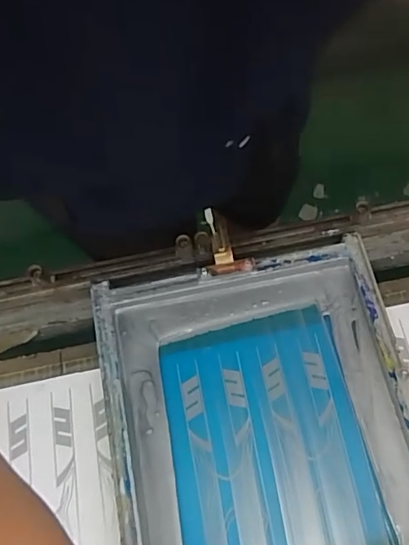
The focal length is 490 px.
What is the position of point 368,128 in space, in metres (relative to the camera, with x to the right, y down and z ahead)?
(0.593, -0.500, 1.794)

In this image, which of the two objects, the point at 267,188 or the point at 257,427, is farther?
the point at 267,188

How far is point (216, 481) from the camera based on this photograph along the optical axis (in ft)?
1.948

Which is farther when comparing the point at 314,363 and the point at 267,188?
the point at 267,188

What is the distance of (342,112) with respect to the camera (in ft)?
5.893

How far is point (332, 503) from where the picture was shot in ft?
1.824

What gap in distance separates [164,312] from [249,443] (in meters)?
0.229

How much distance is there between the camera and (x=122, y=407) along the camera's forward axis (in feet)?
2.122

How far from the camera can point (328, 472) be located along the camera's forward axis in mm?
578

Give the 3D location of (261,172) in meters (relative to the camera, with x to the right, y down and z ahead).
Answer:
(0.082, -0.129, 0.697)

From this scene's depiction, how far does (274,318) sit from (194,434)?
202mm

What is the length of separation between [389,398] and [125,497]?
1.195 feet

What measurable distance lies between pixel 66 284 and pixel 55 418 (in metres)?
0.199

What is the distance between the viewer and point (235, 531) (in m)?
0.559

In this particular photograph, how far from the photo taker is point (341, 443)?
59.4cm

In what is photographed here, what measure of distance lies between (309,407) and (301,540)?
0.171 meters

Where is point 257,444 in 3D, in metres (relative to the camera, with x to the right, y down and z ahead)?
(0.069, 0.228, 0.611)

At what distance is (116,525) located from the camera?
593 millimetres

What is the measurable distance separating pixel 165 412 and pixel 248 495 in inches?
6.27

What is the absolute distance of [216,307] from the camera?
72.6cm
